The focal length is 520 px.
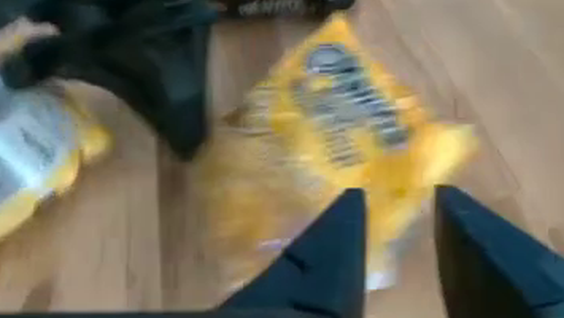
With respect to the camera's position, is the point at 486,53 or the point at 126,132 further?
the point at 126,132

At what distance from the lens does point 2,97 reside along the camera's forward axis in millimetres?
326

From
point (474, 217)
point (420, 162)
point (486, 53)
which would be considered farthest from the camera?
point (486, 53)

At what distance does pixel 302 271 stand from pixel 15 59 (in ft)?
0.927

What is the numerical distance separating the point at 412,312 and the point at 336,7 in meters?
0.197

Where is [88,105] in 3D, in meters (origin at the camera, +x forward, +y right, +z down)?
(0.358, -0.126, -0.036)

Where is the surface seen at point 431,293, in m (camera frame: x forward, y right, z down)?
(0.219, 0.064, 0.057)

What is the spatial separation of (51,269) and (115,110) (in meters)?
0.106

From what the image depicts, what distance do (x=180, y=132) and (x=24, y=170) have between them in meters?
0.089

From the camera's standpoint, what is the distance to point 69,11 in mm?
257

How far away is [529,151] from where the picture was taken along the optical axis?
0.782 ft

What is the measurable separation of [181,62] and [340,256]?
21.6 cm

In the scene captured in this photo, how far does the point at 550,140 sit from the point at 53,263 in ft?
0.862

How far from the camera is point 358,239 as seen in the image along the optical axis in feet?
0.263

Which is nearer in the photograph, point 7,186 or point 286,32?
point 7,186

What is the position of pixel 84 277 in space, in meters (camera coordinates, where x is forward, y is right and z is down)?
(0.280, -0.097, 0.059)

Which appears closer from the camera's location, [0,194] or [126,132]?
[0,194]

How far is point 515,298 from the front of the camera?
61 mm

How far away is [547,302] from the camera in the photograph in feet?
0.191

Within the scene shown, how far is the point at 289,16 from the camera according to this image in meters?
0.346

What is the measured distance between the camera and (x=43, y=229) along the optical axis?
0.308 metres

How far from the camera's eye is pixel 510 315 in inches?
2.47

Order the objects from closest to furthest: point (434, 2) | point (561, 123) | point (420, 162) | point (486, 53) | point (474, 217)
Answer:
point (474, 217)
point (420, 162)
point (561, 123)
point (486, 53)
point (434, 2)
